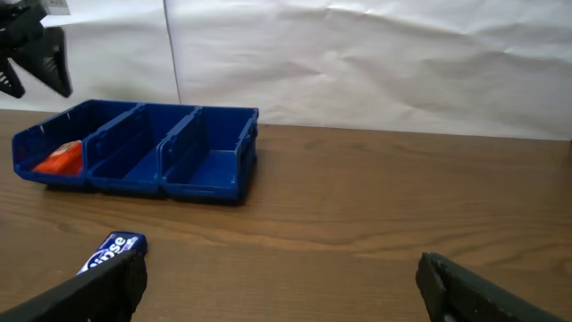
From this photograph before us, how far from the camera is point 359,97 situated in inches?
22.79

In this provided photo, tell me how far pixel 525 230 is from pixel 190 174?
1.497 feet

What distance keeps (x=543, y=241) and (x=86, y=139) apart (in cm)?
57.2

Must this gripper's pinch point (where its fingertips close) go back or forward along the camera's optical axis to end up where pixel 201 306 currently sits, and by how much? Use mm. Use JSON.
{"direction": "forward", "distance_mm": 164}

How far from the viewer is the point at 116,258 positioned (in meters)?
0.084

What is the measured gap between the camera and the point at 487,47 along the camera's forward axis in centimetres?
51.8

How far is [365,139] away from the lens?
58.2cm

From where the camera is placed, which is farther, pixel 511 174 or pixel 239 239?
pixel 511 174

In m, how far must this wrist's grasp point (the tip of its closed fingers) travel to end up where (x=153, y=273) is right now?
0.243

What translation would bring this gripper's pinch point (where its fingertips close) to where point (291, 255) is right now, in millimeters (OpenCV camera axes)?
(8, 69, 221)

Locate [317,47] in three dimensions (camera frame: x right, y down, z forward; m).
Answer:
(0.058, -0.204, 0.514)

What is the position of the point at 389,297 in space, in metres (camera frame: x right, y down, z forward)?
(0.100, 0.127, 0.278)

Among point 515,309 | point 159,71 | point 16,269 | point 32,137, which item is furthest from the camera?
point 159,71

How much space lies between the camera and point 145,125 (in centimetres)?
46.8

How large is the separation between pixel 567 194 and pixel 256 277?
0.483m

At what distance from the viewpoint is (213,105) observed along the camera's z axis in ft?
1.899

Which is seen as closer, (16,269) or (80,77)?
(16,269)

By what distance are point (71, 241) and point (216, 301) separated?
18.7 cm

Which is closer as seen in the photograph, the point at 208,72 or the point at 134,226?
the point at 134,226

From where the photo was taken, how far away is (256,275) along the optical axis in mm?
296

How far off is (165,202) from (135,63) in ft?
1.053

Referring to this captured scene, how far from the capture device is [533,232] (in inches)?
14.32

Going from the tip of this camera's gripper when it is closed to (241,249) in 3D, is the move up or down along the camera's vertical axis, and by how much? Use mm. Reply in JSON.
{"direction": "down", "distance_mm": 64}

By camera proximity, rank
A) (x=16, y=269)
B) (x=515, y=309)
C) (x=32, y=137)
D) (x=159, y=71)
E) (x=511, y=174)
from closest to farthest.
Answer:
(x=515, y=309) < (x=16, y=269) < (x=32, y=137) < (x=511, y=174) < (x=159, y=71)

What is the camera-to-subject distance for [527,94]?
0.556 meters

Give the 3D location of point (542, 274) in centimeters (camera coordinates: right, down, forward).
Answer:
(27.3, 11.7, 30.7)

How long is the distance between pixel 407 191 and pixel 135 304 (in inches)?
16.14
